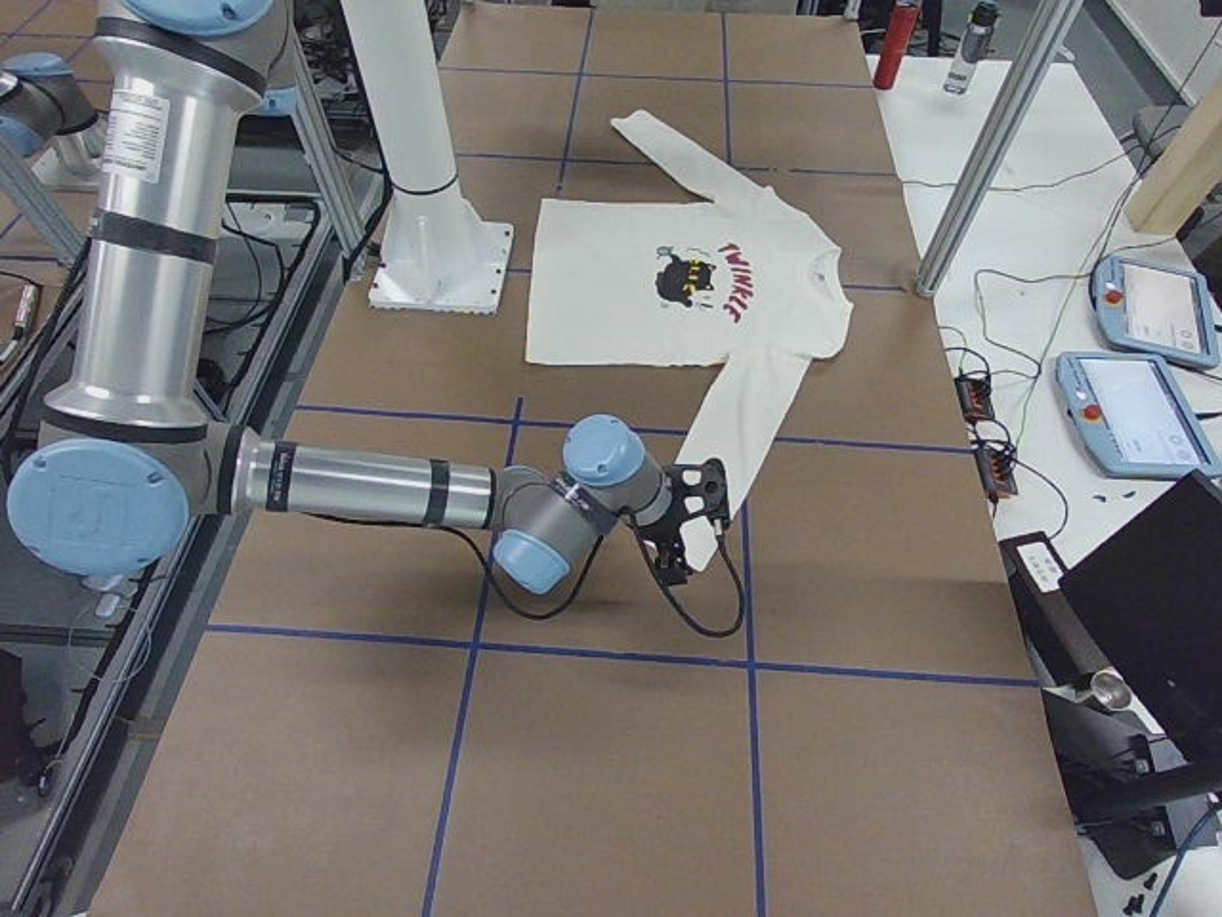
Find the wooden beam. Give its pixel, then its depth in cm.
(1186, 174), 159.5 cm
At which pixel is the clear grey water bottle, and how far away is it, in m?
(976, 37), 1.975 m
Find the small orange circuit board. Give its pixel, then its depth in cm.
(972, 390), 138.1 cm
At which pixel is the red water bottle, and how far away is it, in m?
(900, 31), 1.969 m
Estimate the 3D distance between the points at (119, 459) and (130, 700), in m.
1.634
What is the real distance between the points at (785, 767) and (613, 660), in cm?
26.7
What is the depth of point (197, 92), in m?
0.537
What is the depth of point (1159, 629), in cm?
86.7
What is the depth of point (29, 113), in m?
1.492
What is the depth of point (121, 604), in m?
1.804
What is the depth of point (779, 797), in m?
0.909
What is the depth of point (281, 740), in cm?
94.8
